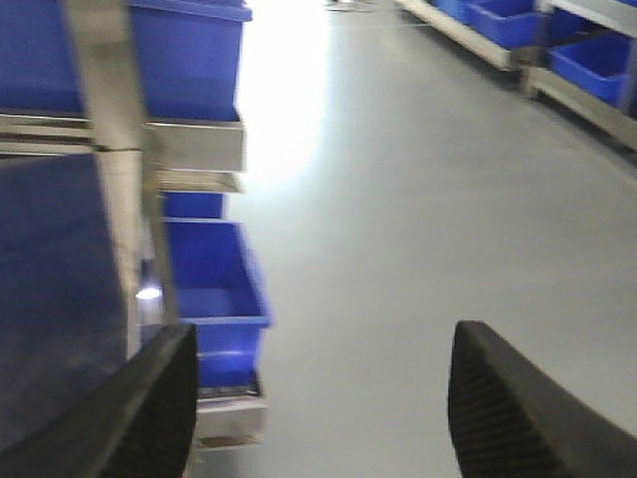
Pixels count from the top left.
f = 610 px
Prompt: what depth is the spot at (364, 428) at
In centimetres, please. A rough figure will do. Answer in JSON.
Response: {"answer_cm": 139}

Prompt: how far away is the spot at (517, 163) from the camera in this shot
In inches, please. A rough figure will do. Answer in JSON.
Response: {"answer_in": 97}

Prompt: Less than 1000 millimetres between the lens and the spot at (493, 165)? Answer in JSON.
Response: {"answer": false}

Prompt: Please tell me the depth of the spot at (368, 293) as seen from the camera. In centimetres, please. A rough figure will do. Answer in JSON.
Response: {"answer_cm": 179}

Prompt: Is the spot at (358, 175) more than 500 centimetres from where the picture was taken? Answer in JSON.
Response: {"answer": false}

